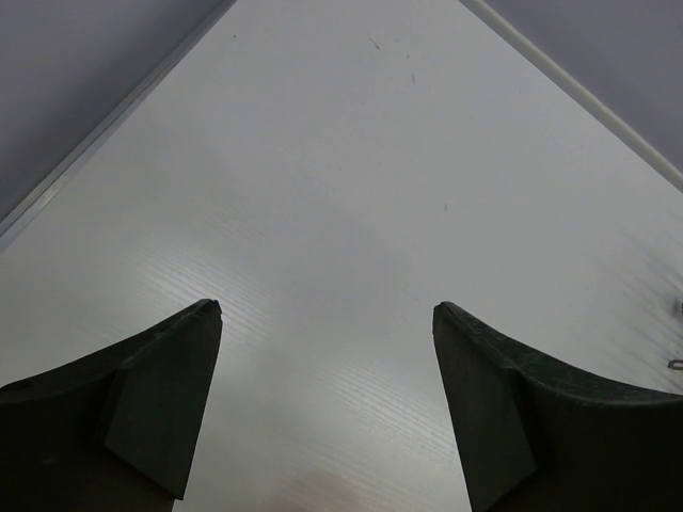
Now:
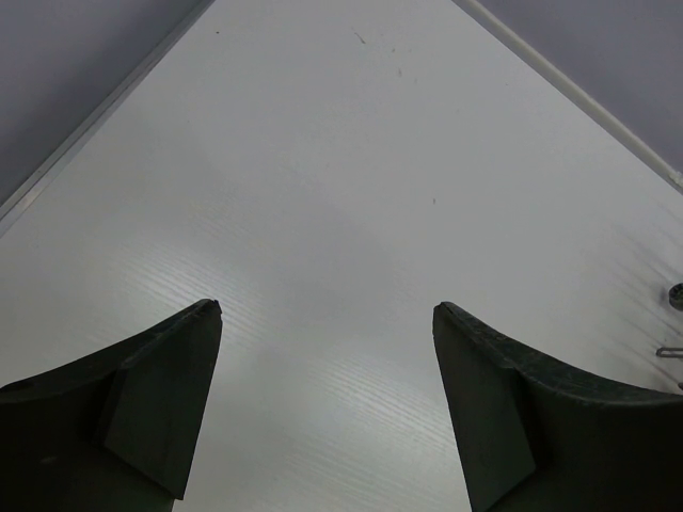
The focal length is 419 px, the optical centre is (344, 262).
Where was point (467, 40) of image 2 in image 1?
[482, 47]
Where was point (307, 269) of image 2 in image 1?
[318, 272]
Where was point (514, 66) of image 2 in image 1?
[528, 74]
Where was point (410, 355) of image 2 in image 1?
[418, 361]
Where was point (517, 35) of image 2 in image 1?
[531, 43]
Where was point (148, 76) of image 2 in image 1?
[166, 78]
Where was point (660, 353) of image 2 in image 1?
[672, 365]
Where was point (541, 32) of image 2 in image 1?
[556, 40]
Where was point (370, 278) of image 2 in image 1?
[380, 283]
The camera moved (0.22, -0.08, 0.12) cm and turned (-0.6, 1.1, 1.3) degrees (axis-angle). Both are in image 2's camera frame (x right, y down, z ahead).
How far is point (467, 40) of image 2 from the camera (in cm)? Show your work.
Match in image 1: (482, 47)
Lens distortion: small
With the camera's turn undone = (482, 47) rotated by (0.6, -1.1, -1.3) degrees = (469, 40)
Parallax in x = 469 - 467 = 2 px, too small to triangulate
Estimated depth ≈ 48.6 cm
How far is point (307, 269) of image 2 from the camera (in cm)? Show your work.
Match in image 1: (318, 272)
Lens distortion: small
With the camera's turn undone = (318, 272) rotated by (0.6, -1.1, -1.3) degrees = (310, 268)
Parallax in x = 310 - 307 = 3 px, too small to triangulate
Estimated depth ≈ 36.4 cm
